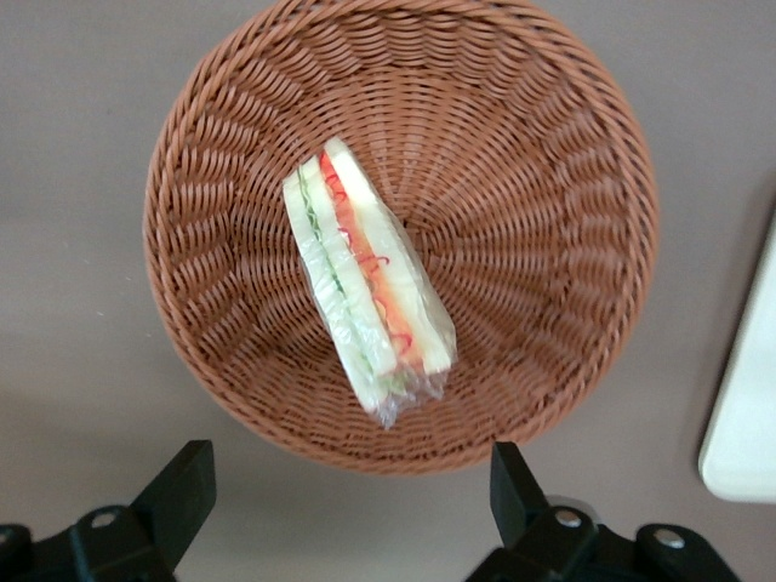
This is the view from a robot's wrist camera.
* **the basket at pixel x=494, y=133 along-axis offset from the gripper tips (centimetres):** 14.7
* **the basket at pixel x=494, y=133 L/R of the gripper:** right
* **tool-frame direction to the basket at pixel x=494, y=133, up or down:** up
